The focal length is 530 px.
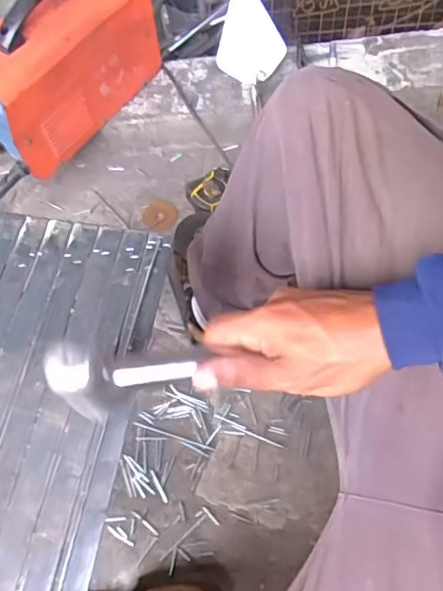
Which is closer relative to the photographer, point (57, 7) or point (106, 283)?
point (106, 283)

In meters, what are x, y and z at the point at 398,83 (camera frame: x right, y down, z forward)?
(0.324, -0.389, 0.939)

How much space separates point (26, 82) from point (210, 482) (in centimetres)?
63.5

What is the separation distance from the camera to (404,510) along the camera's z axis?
35.6 cm

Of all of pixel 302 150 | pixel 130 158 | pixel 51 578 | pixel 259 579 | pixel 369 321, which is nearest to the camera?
pixel 369 321

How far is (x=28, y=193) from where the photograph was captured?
0.98 meters

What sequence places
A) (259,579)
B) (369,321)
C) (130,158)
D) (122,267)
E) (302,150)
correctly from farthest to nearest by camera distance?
(130,158), (259,579), (122,267), (302,150), (369,321)

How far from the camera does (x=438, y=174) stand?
0.42 m

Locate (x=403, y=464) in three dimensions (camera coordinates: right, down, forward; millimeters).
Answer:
(122, 112, 372)

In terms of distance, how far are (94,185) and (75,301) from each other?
1.820 feet

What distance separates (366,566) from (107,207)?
2.524ft

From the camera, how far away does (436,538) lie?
34.0 centimetres

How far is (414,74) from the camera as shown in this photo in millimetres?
947

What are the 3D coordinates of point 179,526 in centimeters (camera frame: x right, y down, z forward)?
(-6.0, 32.0, 77.3)

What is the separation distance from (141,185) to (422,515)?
0.77 m

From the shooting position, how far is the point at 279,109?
475 mm

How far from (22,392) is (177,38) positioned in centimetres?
105.4

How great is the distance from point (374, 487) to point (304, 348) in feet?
0.37

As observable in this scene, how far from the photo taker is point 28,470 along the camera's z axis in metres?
0.42

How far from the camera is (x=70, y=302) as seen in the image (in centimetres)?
47.3

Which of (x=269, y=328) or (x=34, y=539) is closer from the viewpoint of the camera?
(x=269, y=328)

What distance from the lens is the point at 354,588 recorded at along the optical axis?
1.140 ft

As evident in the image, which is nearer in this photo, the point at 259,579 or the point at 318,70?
the point at 318,70
